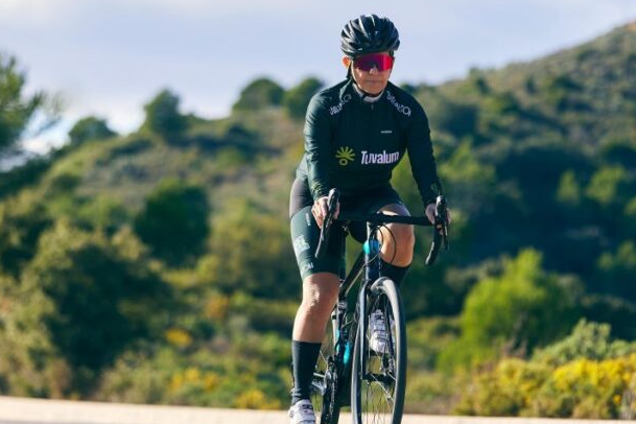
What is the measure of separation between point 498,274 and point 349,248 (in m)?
50.2

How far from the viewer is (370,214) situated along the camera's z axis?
711 centimetres

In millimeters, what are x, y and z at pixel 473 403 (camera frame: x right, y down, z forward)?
(1790, 2205, 15733)

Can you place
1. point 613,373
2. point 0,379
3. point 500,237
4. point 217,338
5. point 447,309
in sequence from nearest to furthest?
point 613,373 < point 0,379 < point 217,338 < point 447,309 < point 500,237

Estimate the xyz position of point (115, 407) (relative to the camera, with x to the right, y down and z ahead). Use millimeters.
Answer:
(-2892, 2797, 19708)

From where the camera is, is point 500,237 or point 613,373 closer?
point 613,373

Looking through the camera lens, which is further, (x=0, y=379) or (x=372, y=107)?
(x=0, y=379)

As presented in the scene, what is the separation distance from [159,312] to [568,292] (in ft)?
96.2

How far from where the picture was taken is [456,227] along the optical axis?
231ft

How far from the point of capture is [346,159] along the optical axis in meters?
7.32

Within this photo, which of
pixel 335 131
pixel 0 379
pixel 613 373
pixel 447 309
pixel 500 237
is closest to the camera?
pixel 335 131

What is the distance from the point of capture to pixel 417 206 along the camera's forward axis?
6095 cm

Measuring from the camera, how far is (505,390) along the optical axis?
50.6 ft

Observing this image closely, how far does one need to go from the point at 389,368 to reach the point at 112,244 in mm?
31644

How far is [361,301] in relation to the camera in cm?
732

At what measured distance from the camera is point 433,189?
7358 millimetres

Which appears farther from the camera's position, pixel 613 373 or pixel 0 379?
pixel 0 379

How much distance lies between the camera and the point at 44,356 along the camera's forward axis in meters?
36.4

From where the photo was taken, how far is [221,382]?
34.7 metres

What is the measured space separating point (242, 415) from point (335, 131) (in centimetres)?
948

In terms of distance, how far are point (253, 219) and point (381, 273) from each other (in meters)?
69.6

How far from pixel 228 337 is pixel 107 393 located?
79.4ft

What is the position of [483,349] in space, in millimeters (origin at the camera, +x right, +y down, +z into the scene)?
(6041, 5028, 50031)
